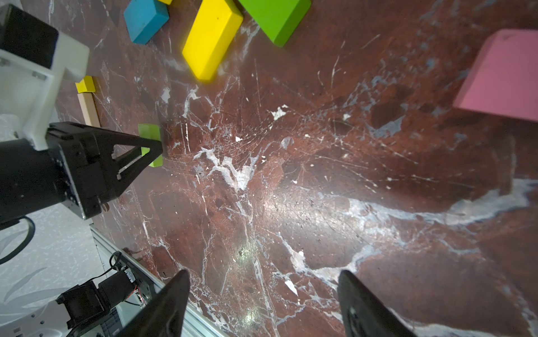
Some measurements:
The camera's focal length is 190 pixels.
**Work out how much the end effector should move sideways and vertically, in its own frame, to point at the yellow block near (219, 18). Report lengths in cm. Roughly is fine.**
left 3; up 12

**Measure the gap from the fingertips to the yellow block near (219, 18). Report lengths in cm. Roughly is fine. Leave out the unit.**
17

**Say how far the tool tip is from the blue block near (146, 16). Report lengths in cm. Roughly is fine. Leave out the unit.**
25

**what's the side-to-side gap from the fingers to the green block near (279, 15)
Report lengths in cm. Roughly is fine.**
right 1

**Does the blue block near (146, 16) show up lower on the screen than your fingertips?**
no

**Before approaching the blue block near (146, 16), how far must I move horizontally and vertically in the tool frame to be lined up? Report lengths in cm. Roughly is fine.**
left 12; up 13

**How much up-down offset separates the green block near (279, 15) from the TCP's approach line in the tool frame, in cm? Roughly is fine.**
up 12

